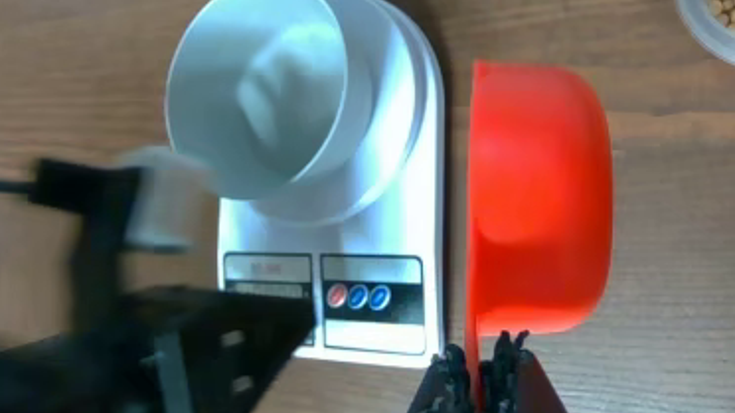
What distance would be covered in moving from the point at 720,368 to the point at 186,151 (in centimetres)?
29.8

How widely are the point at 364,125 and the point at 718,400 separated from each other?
22.5cm

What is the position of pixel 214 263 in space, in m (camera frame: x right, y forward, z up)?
(-0.101, 0.460, -0.038)

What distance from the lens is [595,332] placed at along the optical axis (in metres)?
0.322

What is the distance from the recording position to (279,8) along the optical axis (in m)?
0.363

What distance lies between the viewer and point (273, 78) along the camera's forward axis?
1.291 ft

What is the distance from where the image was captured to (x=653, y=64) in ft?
1.037

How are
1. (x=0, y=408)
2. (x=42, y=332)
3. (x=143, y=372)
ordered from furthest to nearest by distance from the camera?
(x=42, y=332) → (x=143, y=372) → (x=0, y=408)

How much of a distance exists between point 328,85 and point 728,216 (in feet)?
0.744

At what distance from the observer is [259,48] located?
0.390m

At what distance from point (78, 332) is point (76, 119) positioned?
32.2 cm

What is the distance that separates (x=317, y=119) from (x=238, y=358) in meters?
0.144

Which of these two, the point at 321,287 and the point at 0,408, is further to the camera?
the point at 321,287

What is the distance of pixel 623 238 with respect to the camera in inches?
12.54

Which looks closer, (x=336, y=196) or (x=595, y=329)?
(x=595, y=329)

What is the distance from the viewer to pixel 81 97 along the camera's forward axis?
54.7cm

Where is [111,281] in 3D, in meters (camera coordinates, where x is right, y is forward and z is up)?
(-0.101, 0.277, -0.030)

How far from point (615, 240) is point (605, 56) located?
0.327 ft

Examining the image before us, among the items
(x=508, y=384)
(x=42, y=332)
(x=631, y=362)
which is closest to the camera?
(x=508, y=384)

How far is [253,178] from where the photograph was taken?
0.374 metres

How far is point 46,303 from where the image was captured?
0.546 meters

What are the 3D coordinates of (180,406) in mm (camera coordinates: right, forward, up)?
(-69, 259, -75)

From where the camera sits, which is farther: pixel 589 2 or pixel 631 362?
pixel 589 2
